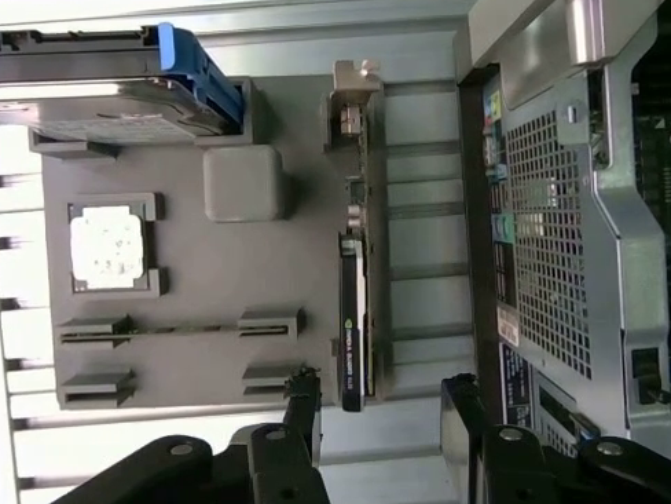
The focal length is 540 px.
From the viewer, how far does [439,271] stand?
355 millimetres

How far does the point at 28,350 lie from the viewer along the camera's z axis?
14.33 inches

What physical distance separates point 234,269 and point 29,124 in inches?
5.63

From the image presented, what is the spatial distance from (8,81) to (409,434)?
0.30m

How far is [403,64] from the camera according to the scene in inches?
13.56

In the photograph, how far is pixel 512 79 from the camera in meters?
0.28

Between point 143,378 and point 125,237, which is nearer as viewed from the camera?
point 125,237

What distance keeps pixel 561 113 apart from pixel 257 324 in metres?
0.21

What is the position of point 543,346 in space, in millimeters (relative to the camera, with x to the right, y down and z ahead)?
(103, 46, 265)

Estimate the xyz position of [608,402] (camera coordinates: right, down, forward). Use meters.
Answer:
(0.102, 0.056, 0.200)

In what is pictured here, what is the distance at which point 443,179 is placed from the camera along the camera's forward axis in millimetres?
350

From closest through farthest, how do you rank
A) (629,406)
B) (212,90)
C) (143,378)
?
(629,406) < (212,90) < (143,378)

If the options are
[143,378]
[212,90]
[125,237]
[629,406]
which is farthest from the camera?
[143,378]

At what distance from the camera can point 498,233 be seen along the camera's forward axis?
323mm

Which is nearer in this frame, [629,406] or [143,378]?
[629,406]

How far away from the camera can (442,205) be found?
351mm

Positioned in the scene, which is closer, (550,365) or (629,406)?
(629,406)

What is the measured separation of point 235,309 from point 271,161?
0.17m

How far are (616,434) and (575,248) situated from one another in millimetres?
72

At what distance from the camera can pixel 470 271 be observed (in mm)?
338

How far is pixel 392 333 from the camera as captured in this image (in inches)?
14.10

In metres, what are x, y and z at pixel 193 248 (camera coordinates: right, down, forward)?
(-0.091, -0.002, 0.350)

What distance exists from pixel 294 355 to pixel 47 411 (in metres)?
0.17
